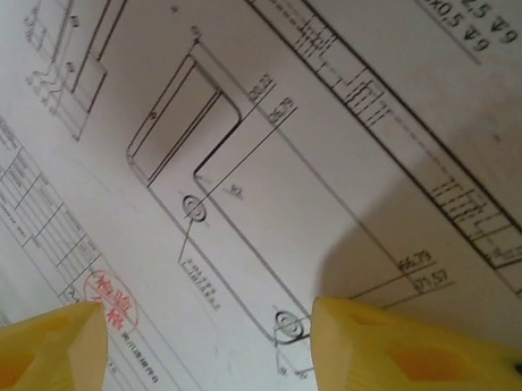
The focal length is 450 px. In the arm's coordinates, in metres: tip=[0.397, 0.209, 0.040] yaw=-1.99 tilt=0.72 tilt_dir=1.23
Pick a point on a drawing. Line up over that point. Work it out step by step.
Drawing: pixel (73, 22)
Going straight down, the gripper lands at: (269, 263)
Gap right in the picture ≈ -0.065 m
Gap up in the picture ≈ 0.050 m
Picture right, in the arm's axes = (cos(yaw), sin(yaw)) = (cos(-1.99), sin(-1.99)) = (-0.407, -0.913)
Picture up, in the arm's axes = (-sin(yaw), cos(yaw)) = (0.913, -0.407)
Move = gap right · picture right + gap up · picture up = -0.065 · (-0.407, -0.913) + 0.050 · (0.913, -0.407) = (0.072, 0.039) m
Goal = tip + move = (0.397, 0.209) + (0.072, 0.039) = (0.469, 0.248) m
Distance to move = √(0.072² + 0.039²) = 0.082 m
Lined up before the move (within 0.02 m)? 0.082 ≥ 0.02, so no
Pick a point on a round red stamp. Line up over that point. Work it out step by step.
Round red stamp: pixel (104, 288)
Going straight down, the gripper lands at: (269, 263)
Gap right in the picture ≈ -0.072 m
Gap up in the picture ≈ -0.054 m
Picture right, in the arm's axes = (cos(yaw), sin(yaw)) = (cos(-1.99), sin(-1.99)) = (-0.407, -0.913)
Picture up, in the arm's axes = (-sin(yaw), cos(yaw)) = (0.913, -0.407)
Move = gap right · picture right + gap up · picture up = -0.072 · (-0.407, -0.913) + (-0.054) · (0.913, -0.407) = (-0.020, 0.088) m
Goal = tip + move = (0.397, 0.209) + (-0.020, 0.088) = (0.377, 0.297) m
Distance to move = √((-0.020)² + 0.088²) = 0.090 m
Lined up before the move (within 0.02 m)? 0.090 ≥ 0.02, so no
